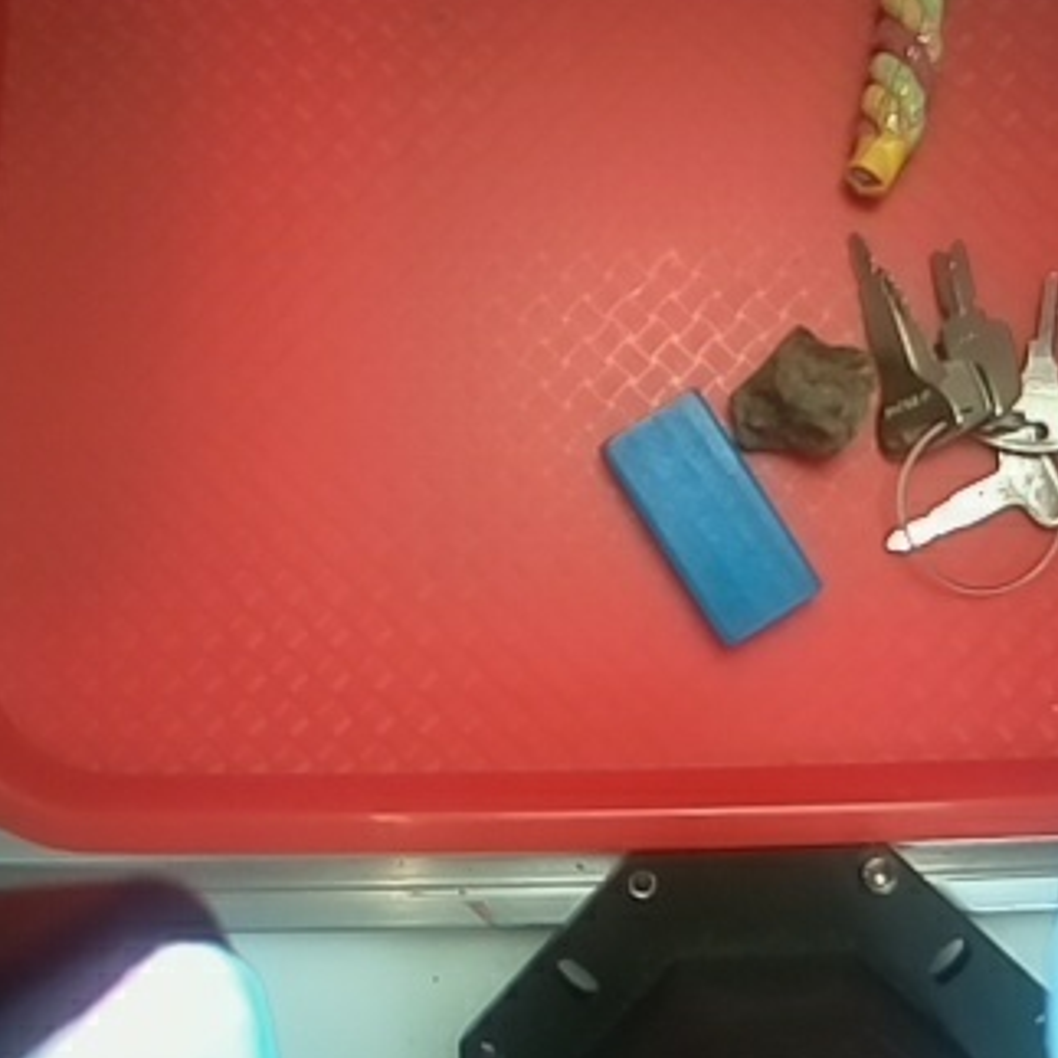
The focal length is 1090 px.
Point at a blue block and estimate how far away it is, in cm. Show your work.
Location: (712, 525)
Opposite edges: (646, 416), (776, 621)
Span in pixels = sqrt((776 - 646)^2 + (621 - 416)^2) = 243 px
Real span ≈ 6.1 cm
Distance = focal length * real span / span in pixels = 1090 * 6.1 / 243 = 27.4 cm
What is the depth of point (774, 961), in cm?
25.7
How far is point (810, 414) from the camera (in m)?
0.259
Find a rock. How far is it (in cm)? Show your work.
Location: (804, 394)
Opposite edges: (765, 363), (849, 441)
Span in pixels = sqrt((849 - 765)^2 + (441 - 363)^2) = 115 px
Real span ≈ 2.8 cm
Distance = focal length * real span / span in pixels = 1090 * 2.8 / 115 = 26.5 cm
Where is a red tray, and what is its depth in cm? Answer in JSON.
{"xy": [270, 263], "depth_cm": 29.0}
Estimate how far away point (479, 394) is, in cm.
28.8
